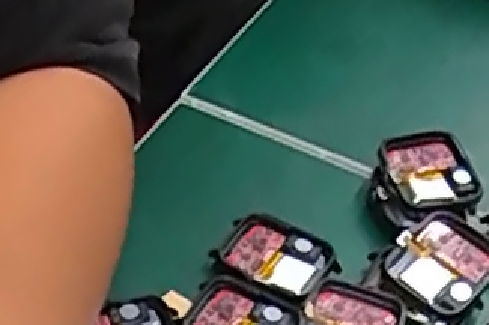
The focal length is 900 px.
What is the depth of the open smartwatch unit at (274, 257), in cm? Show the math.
Edge pixels: (233, 226), (339, 272)
Real size: about 4.8 cm
Size in the image = sqrt((339 - 233)^2 + (272 - 226)^2) = 116 px
Distance from the camera = focal length * real size / size in the image = 900 * 4.8 / 116 = 37.2 cm
